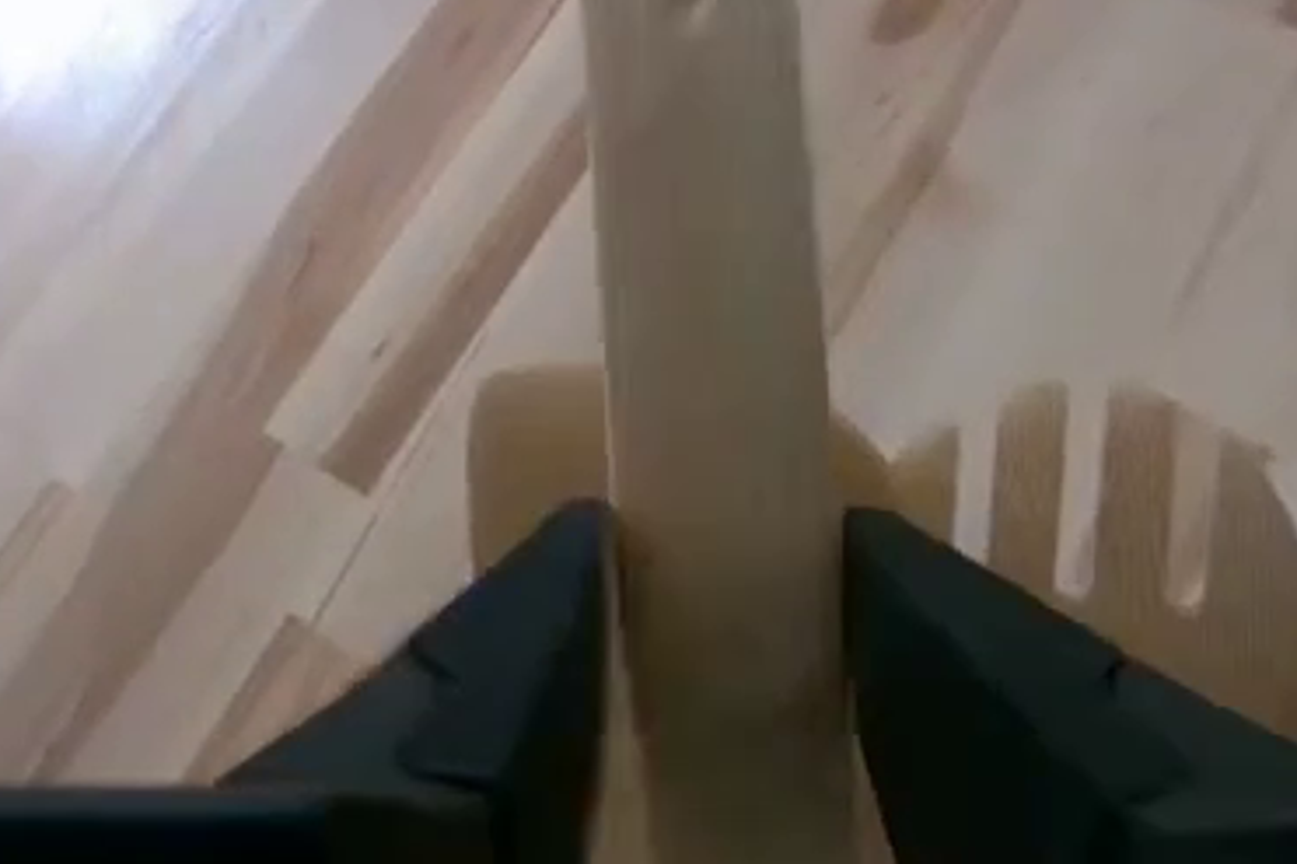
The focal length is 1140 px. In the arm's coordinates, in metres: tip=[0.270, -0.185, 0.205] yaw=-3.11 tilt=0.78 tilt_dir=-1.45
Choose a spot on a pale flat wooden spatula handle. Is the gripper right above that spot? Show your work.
Pale flat wooden spatula handle: pixel (693, 218)
Spot straight below the gripper: (716, 564)
Error right in the image ≈ 0.000 m
Error up in the image ≈ 0.027 m
Image right, in the arm's axes = (cos(yaw), sin(yaw)) = (cos(-3.11), sin(-3.11)) = (-1.000, -0.032)
Image up, in the arm's axes = (-sin(yaw), cos(yaw)) = (0.032, -1.000)
Move = error right × image right + error up × image up = 0.000 × (-1.000, -0.032) + 0.027 × (0.032, -1.000) = (0.001, -0.027) m
Target = tip + move = (0.270, -0.185) + (0.001, -0.027) = (0.271, -0.212) m
Length of the move = √(0.001² + (-0.027)²) = 0.027 m
Lined up (within 0.02 m)? 0.027 ≥ 0.02, so no
